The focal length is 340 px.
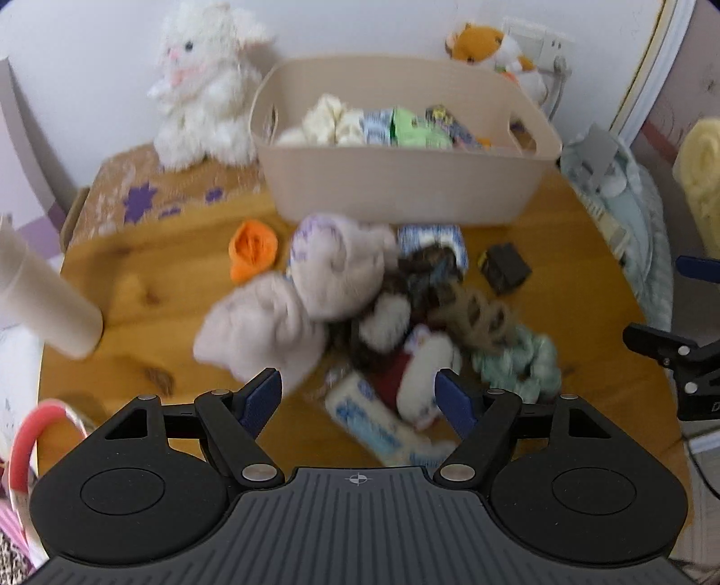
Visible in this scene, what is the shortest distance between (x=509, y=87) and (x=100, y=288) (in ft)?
1.82

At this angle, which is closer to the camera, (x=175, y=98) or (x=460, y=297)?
(x=460, y=297)

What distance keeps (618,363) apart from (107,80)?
30.37 inches

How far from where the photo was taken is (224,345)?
8.57 inches

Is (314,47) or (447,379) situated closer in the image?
(447,379)

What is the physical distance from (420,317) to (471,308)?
43 mm

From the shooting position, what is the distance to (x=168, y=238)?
0.34 meters

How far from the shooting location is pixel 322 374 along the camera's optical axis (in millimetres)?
270

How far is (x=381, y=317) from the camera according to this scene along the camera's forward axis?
0.25m

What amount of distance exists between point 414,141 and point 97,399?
0.41m

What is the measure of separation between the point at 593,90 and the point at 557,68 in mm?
146

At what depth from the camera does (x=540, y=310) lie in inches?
12.09

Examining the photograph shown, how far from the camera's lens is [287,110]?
1.235 ft

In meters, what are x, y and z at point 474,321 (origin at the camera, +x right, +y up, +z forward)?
(0.094, -0.021, 0.259)

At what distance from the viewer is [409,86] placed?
0.37 meters

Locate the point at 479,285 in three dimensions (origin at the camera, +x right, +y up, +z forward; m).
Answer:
(0.121, 0.009, 0.319)

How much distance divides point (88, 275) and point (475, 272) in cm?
45.4

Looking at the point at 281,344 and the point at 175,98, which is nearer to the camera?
the point at 281,344

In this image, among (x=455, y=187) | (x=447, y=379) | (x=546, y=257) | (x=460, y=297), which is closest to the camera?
(x=447, y=379)

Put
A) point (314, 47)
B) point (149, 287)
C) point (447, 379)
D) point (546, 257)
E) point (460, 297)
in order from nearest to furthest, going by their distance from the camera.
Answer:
point (447, 379)
point (460, 297)
point (149, 287)
point (546, 257)
point (314, 47)

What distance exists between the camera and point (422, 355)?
0.24 metres

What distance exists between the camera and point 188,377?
26.7 centimetres

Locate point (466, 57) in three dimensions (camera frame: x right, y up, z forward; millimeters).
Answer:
(156, 341, 377)
